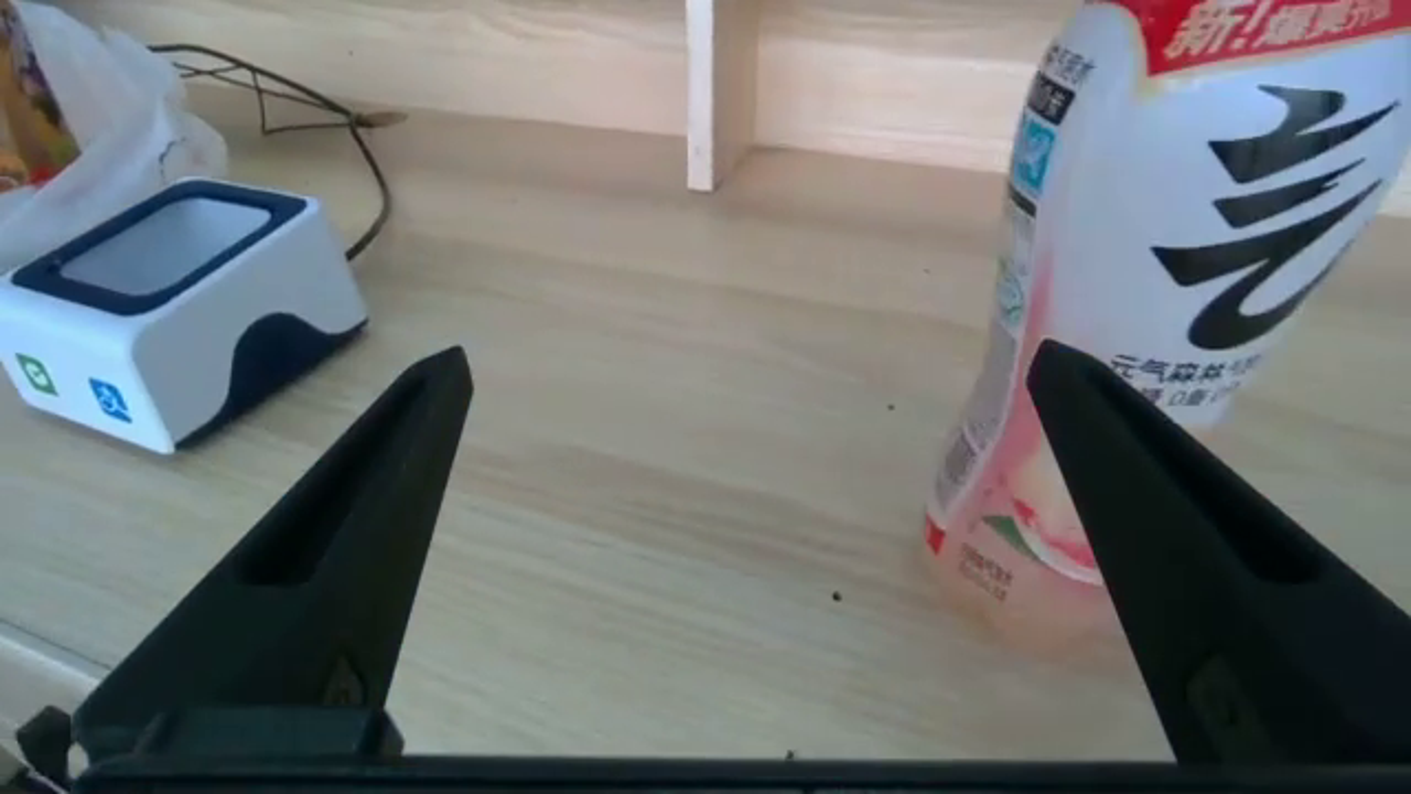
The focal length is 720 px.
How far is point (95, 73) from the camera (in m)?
0.45
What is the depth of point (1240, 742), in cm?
7.3
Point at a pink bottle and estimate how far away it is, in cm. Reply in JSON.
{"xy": [1136, 309], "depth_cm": 14.3}
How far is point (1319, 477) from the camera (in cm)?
27.3
